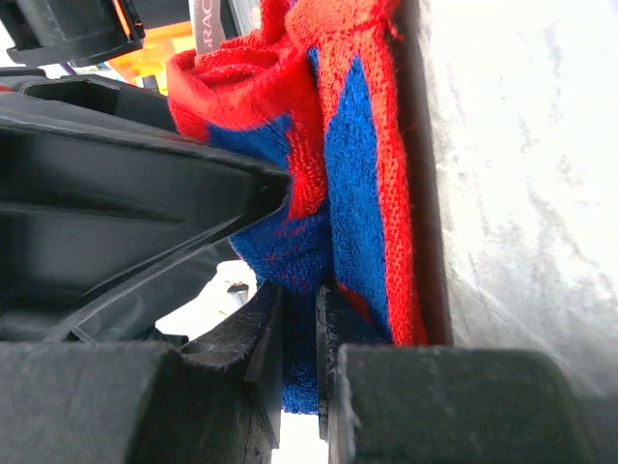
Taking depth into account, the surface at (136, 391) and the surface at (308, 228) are 8.6 cm apart.
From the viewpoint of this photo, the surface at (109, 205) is 10.3 cm away.
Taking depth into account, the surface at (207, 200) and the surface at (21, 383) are 7.8 cm apart.
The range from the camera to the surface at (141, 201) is 10.4 cm.
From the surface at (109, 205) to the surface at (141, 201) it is 0.9 cm.
